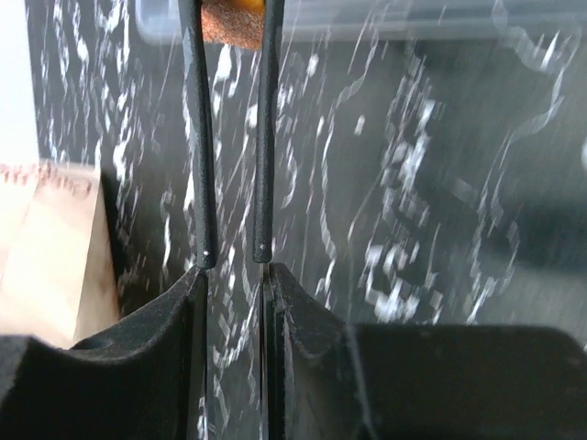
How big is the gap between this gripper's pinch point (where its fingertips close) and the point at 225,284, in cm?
18.4

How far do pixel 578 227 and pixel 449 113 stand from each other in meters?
0.072

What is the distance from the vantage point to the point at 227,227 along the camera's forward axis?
0.312 meters

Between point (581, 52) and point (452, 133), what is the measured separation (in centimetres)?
5.4

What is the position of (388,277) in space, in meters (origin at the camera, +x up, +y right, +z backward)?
(-0.032, 0.053, -0.228)

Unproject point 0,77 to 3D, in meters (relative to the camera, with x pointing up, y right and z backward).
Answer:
(0.203, -0.417, -0.528)

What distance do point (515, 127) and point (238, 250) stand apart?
19.8cm

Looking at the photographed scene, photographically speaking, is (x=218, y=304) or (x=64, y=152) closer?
(x=218, y=304)

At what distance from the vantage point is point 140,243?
1.332 ft

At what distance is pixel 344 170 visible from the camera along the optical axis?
0.776 feet

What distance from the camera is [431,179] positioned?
0.672 ft

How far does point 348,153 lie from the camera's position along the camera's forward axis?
0.762ft

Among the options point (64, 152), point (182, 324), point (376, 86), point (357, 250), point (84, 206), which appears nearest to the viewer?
point (182, 324)

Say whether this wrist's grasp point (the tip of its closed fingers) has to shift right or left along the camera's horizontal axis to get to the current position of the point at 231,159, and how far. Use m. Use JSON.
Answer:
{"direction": "left", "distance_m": 0.026}

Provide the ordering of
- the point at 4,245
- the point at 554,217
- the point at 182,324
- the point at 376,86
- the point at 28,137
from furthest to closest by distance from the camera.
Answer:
the point at 28,137, the point at 4,245, the point at 376,86, the point at 554,217, the point at 182,324

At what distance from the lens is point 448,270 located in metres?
0.207

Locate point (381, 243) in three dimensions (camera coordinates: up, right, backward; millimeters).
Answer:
(-13, 49, -229)

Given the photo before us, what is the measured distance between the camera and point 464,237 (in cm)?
19.9

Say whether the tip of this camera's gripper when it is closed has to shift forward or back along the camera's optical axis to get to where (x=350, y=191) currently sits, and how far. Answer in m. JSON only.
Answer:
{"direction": "forward", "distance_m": 0.088}

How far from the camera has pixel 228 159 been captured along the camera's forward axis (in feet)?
0.978

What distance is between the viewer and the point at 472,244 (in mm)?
197

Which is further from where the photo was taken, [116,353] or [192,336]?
[192,336]

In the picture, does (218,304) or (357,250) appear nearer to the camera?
(357,250)

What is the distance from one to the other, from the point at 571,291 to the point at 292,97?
0.176 m

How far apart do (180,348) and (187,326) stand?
0.011 metres

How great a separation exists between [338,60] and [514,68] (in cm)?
8.9

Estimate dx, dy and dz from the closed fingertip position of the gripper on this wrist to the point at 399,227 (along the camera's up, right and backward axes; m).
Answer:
(0.014, 0.078, -0.072)
